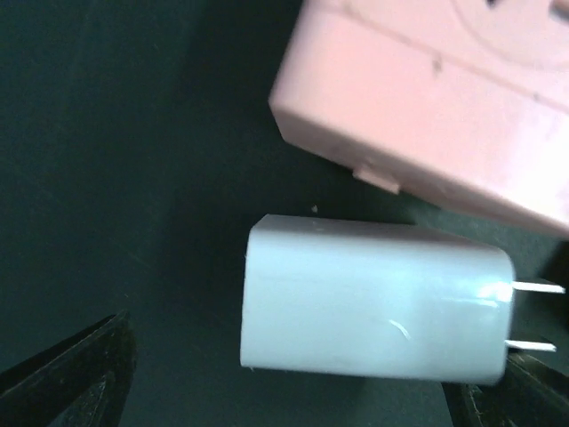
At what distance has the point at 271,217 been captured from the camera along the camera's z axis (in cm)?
10.2

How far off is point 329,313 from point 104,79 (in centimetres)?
10.1

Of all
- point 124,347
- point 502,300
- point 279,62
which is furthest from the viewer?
point 279,62

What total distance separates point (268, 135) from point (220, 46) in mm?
31

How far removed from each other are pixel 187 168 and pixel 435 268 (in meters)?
0.081

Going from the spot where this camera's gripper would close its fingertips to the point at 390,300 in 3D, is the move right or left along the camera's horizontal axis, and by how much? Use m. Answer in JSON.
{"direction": "right", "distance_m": 0.019}

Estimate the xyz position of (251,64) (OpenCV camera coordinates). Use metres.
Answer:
(-0.011, -0.047, 0.109)

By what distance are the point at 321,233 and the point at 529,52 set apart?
0.145 ft

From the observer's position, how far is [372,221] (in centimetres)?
11.3

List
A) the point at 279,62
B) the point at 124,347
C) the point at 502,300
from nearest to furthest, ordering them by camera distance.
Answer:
1. the point at 502,300
2. the point at 124,347
3. the point at 279,62

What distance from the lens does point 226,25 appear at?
10.7cm

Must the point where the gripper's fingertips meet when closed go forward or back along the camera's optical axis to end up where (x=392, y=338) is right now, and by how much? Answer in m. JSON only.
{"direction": "back", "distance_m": 0.031}

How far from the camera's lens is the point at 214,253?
0.116m

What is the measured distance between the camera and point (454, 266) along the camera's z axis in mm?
65

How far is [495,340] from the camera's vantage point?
2.52 inches

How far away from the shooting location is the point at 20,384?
60mm

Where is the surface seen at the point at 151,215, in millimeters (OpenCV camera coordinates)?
(-44, 0, 115)

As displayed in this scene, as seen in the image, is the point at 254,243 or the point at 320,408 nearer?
the point at 254,243

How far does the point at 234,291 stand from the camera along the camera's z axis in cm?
11.7

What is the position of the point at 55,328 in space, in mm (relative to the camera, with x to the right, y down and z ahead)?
(-81, 40, 121)

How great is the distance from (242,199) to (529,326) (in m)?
0.105

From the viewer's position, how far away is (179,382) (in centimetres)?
12.2

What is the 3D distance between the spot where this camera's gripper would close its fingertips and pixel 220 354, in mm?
37

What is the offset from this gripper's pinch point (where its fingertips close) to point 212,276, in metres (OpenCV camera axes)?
(-0.025, -0.013, 0.021)

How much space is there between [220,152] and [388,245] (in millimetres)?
66

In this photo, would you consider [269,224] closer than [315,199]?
Yes

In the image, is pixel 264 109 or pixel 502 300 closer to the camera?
pixel 502 300
